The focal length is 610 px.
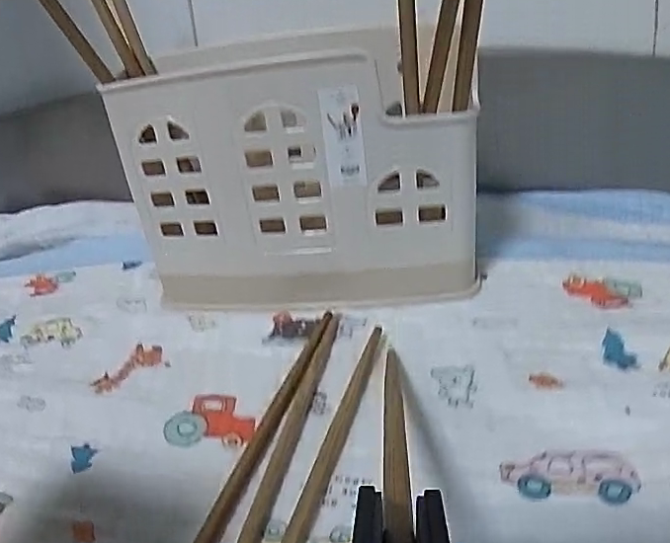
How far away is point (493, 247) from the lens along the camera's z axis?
1.239 feet

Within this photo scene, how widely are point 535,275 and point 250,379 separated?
0.578 feet

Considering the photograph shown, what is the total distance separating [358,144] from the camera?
29.2 cm

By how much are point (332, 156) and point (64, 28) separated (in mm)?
156

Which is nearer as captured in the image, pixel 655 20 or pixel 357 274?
pixel 357 274

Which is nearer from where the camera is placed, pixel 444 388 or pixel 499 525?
pixel 499 525

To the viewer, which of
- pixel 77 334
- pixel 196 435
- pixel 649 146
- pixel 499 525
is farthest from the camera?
pixel 649 146

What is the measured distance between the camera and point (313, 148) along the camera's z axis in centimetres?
29.5

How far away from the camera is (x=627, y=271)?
34.1cm

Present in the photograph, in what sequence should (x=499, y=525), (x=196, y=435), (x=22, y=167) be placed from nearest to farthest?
(x=499, y=525) < (x=196, y=435) < (x=22, y=167)

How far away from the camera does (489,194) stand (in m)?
0.420

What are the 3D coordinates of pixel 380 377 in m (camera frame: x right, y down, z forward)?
(0.022, 0.050, 0.286)

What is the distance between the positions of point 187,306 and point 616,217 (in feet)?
0.968

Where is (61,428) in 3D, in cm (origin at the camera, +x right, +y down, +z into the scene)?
(-14.2, 7.6, 28.3)

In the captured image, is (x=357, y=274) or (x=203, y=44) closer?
(x=357, y=274)

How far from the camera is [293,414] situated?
0.877 feet

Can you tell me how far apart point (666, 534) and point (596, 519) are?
0.029m

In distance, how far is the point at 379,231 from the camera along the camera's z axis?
318 millimetres

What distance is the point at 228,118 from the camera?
0.292m

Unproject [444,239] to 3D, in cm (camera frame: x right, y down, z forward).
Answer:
(5.8, -1.8, 32.0)

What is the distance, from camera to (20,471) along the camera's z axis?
260 mm

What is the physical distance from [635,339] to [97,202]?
39.5cm

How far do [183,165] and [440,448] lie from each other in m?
0.194
